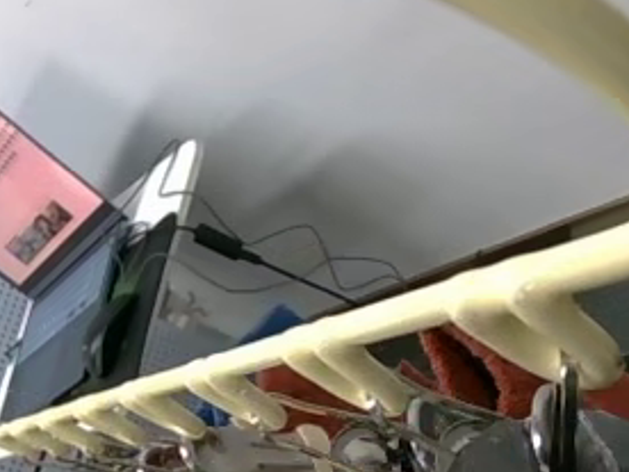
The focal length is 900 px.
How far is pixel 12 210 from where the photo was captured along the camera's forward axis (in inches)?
52.63

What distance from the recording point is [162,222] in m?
1.141

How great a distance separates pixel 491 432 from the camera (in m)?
0.087

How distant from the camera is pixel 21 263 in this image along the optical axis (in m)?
1.416

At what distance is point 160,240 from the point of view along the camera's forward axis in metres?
1.116

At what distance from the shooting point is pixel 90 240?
1309mm

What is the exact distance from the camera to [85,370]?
1138mm

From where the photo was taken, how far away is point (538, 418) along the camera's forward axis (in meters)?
0.091

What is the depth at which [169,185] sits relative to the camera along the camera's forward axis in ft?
3.843
